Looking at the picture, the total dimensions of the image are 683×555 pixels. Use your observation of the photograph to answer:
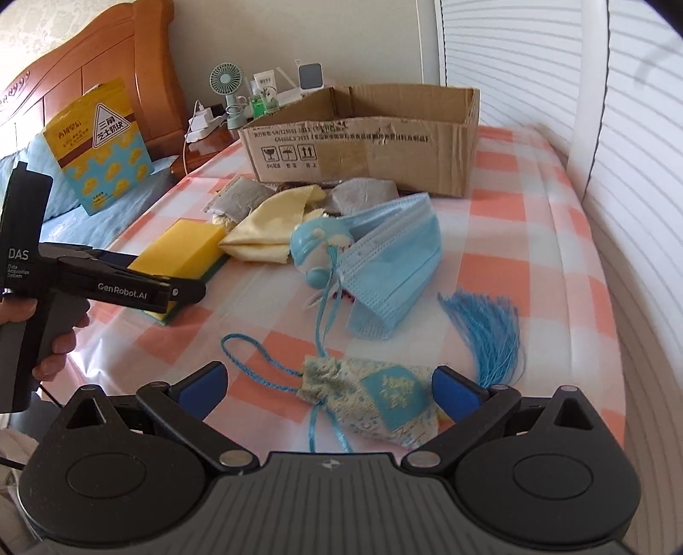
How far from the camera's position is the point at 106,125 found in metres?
0.57

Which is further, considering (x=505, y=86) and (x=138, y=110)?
(x=138, y=110)

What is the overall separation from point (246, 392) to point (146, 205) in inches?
26.40

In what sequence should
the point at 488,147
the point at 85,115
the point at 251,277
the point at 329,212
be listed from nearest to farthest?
the point at 251,277 → the point at 329,212 → the point at 488,147 → the point at 85,115

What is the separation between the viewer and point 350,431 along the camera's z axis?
0.487ft

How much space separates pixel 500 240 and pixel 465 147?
87 mm

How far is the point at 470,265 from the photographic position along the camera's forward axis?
8.73 inches

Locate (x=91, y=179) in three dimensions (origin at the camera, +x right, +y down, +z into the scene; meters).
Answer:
(-0.622, -0.294, 0.612)

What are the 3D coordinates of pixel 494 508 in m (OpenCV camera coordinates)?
(0.030, 0.039, 0.042)

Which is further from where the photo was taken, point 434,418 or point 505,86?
point 505,86

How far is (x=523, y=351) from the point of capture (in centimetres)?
16.4

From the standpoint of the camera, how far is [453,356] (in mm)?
174

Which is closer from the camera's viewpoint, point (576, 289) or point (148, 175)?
point (576, 289)

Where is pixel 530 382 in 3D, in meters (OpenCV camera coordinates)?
(0.113, 0.051, 0.150)

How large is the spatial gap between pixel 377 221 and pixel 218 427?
0.17 m

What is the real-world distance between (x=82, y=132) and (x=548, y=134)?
1.00m

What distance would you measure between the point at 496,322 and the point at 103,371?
0.29 meters

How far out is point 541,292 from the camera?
190 millimetres

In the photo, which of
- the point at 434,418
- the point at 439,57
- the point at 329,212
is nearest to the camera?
the point at 434,418

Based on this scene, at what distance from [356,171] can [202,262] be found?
0.571ft

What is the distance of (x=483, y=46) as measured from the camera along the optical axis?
504 millimetres

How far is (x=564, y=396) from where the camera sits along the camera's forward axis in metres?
0.08

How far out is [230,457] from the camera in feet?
0.20
